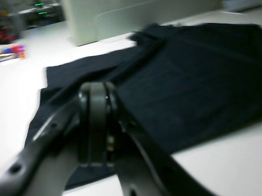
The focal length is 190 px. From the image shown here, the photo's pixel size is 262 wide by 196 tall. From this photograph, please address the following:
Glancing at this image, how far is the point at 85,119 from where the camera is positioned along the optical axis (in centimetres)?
9.1

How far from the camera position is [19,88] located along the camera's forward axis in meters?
0.530

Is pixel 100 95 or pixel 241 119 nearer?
pixel 100 95

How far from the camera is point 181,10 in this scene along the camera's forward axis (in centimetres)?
92.2

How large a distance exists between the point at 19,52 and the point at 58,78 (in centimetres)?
54.4

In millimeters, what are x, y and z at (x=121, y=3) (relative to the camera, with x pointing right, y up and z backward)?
(-42, 388, -809)

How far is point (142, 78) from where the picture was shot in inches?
18.31

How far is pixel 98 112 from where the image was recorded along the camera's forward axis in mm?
93

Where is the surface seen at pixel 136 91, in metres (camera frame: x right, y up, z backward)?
(0.010, 0.014, -0.425)

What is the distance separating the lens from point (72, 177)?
0.806 feet

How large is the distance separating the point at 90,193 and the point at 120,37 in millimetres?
722

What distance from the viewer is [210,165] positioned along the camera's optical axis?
0.256 metres

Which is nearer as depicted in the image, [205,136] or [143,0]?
[205,136]

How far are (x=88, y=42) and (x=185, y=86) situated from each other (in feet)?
1.827

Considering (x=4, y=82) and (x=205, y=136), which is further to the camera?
(x=4, y=82)

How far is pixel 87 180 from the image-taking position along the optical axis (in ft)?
0.794

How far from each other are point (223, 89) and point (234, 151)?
14.4 cm

